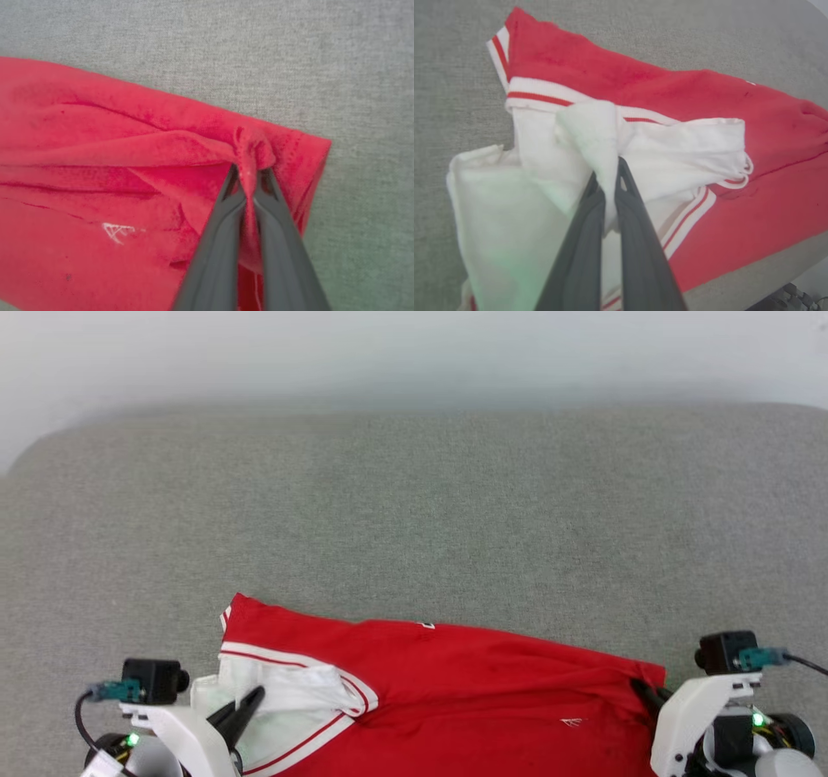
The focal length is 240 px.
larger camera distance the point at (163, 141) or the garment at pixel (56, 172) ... The garment at pixel (56, 172)
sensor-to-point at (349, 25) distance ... 10.6 centimetres
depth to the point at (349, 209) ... 9.7 centimetres
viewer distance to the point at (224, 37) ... 13.1 centimetres
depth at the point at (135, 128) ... 13.7 centimetres
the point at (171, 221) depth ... 12.4 centimetres
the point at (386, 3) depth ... 10.1 centimetres
